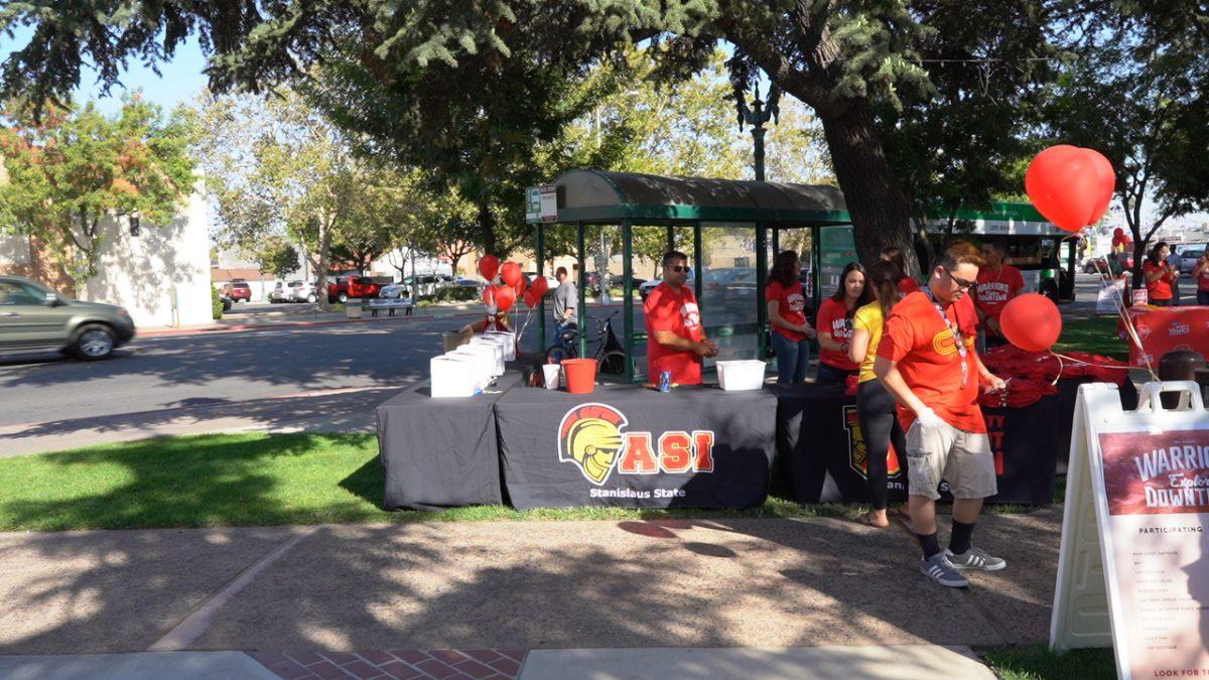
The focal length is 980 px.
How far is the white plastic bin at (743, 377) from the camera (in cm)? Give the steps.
Opposite edges: (716, 375), (764, 374)
True size ~ 33.8 cm
Size in pixels = sqrt((764 - 716)**2 + (375 - 374)**2) = 48 px
Distance = focal length * true size / size in pixels = 980 * 33.8 / 48 = 690.1 cm
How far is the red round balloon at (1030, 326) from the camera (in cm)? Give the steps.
Opposite edges: (999, 322), (1062, 322)
True size ~ 28.8 cm
Size in pixels = 1062 - 999 = 63 px
Distance = focal length * true size / size in pixels = 980 * 28.8 / 63 = 448.0 cm
